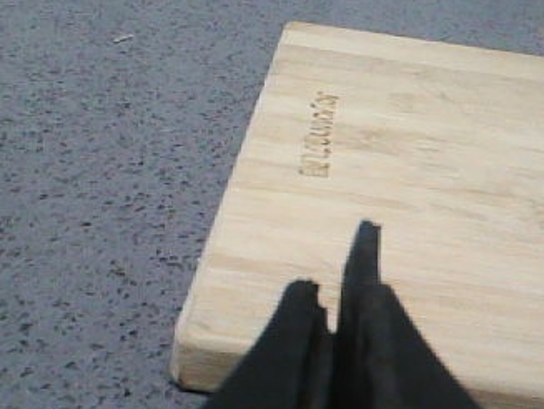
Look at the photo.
<question>How far into the scene is the surface at (499, 396), counting from the camera (centimeters)? A rough figure will do. Say it as you would aloud.</question>
<answer>twenty centimetres</answer>
<question>How far into the scene is the surface at (446, 306), counting from the camera (centimeters)? A rough figure will do. Say it as you would aloud.</question>
<answer>twenty-two centimetres</answer>
<question>How far into the scene is the surface at (543, 163), counting from the camera (centimeters)? A rough figure will do. Say it as you would aloud.</question>
<answer>twenty-nine centimetres</answer>
<question>How far into the scene is the surface at (19, 162), counting from the camera (centimeters)? A rough figure will do. Say it as you would aloud.</question>
<answer>twenty-nine centimetres</answer>
<question>How far into the scene is the surface at (524, 120), counting from the camera (centimeters)? A rough figure will do. Say it as you would aloud.</question>
<answer>thirty-two centimetres</answer>
<question>How far into the scene is the surface at (252, 335), counting from the camera (centimeters)? A rough figure will do. Say it as you would aloud.</question>
<answer>twenty centimetres</answer>
<question>Depth estimate for the surface at (406, 328), please. (in centimeters) A rough figure will do. Say it as you would aloud.</question>
<answer>ten centimetres</answer>
<question>Estimate the real-world distance between the surface at (446, 306) and the surface at (524, 120). (in centimeters) A rough figure will do. Say it as you would aloud.</question>
<answer>fourteen centimetres</answer>
